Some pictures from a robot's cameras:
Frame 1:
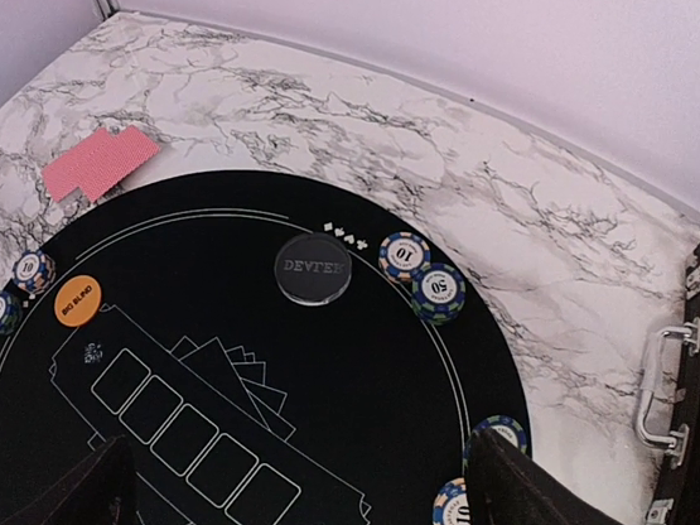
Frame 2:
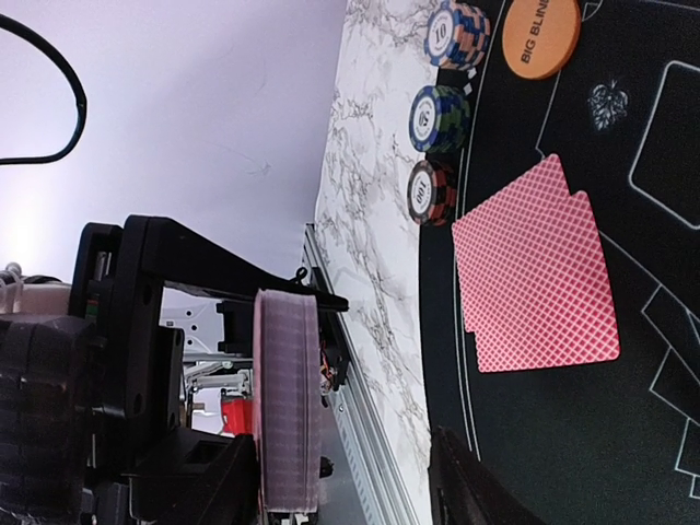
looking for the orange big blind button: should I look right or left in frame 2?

right

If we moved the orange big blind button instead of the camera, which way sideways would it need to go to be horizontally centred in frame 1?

right

